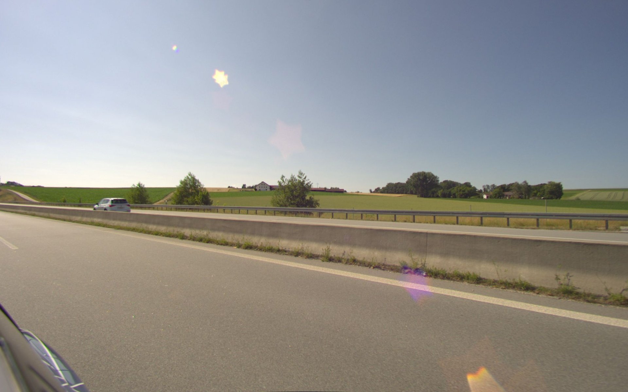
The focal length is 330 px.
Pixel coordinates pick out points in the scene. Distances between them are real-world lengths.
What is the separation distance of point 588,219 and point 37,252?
21.8 metres

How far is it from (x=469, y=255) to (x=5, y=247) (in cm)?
1337

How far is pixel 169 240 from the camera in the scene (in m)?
11.8

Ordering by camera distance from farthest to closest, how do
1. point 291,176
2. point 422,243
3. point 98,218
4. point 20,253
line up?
point 291,176
point 98,218
point 20,253
point 422,243

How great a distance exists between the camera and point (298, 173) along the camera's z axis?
3436 centimetres

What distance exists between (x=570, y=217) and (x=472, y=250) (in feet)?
46.3

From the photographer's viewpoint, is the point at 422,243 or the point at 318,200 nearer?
the point at 422,243

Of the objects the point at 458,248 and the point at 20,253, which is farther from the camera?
the point at 20,253

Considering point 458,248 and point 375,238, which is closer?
point 458,248

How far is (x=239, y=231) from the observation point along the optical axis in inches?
405

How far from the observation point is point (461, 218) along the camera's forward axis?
2125cm

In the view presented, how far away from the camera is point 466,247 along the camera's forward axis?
19.5ft

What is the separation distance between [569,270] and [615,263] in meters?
0.53

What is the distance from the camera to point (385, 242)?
697cm

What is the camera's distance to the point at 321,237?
8.11 metres

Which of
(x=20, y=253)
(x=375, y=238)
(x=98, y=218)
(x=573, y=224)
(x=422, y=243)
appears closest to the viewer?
(x=422, y=243)

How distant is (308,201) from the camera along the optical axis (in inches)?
1299

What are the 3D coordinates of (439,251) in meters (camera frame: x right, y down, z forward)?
(2.46, 1.04, 6.17)

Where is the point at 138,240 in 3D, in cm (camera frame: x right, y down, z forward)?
(-611, 160, 1171)

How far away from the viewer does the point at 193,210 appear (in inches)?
1694

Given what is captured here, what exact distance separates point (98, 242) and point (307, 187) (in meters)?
23.7

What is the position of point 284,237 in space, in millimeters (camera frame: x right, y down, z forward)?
(-673, 1140, 8958)

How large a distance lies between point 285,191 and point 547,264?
104 ft
